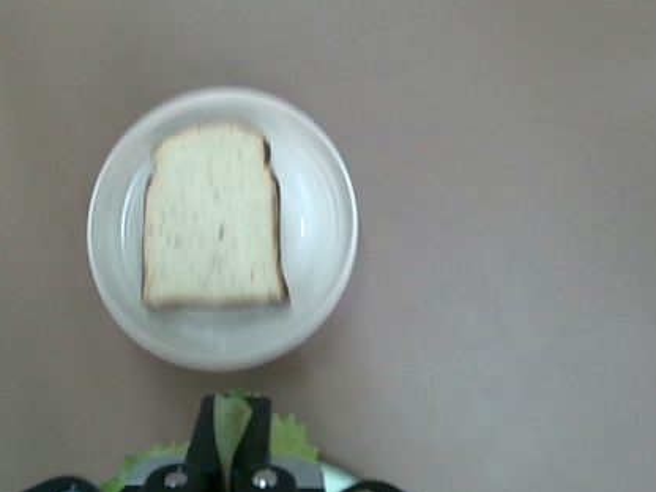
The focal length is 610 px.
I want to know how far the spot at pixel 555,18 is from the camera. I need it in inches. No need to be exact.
Estimated at 18 inches.
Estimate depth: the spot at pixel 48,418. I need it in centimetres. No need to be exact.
It's 45 centimetres away.
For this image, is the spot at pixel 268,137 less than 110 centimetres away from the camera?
Yep.
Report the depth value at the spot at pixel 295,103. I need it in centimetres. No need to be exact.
Its depth is about 46 centimetres.
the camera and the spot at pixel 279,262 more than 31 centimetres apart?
Yep.
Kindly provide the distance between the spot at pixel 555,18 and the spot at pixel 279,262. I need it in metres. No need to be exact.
That's roughly 0.27 metres.
